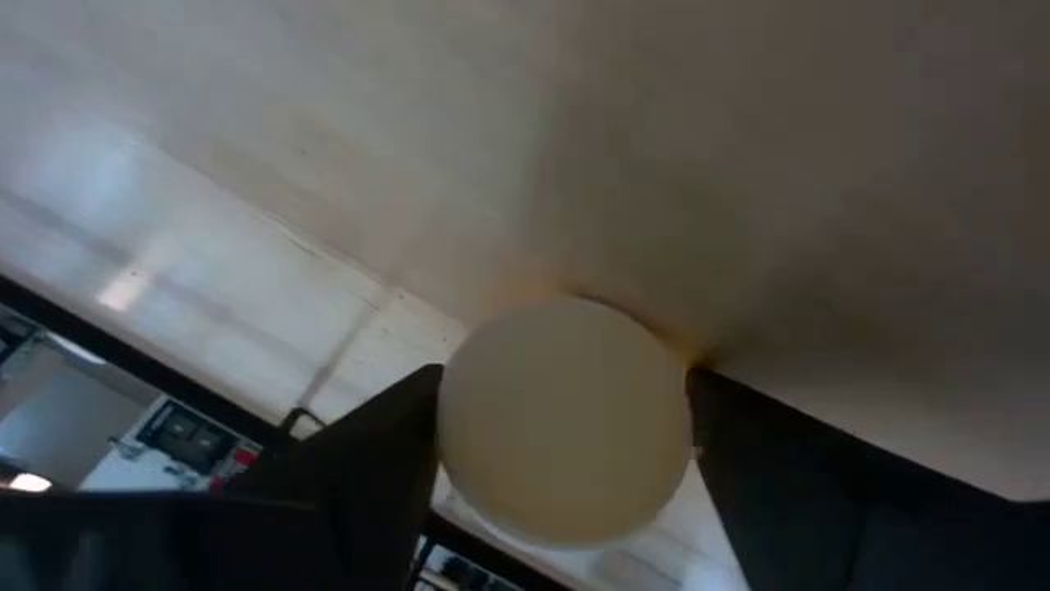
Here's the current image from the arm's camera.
Looking at the white cap, how wide is it? Around 4.4 cm
Tell me the distance between the camera and the white cap. Around 9.1 cm
